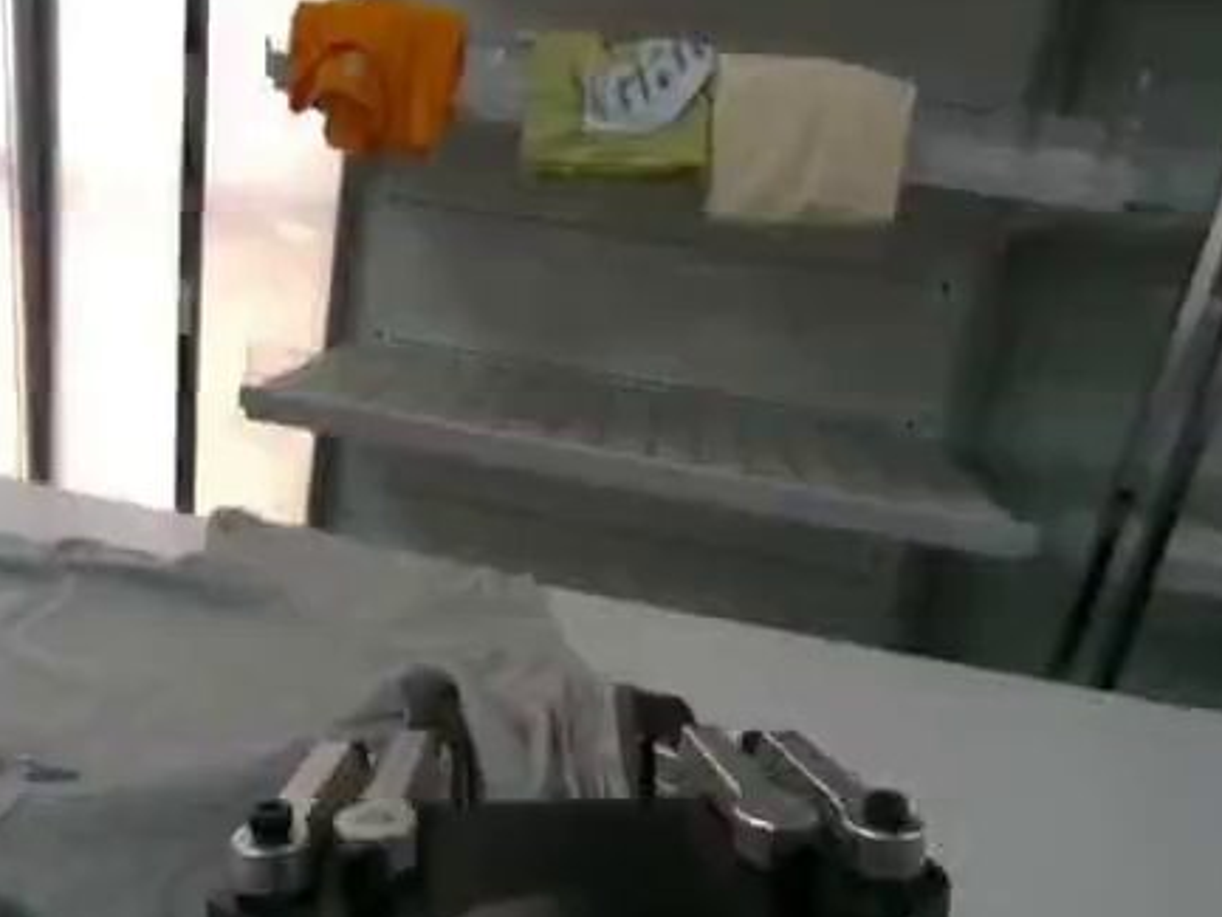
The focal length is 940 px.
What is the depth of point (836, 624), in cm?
140.8
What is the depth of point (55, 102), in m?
1.654
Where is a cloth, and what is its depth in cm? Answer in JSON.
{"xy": [811, 114], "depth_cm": 91.2}
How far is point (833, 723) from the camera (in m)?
0.424
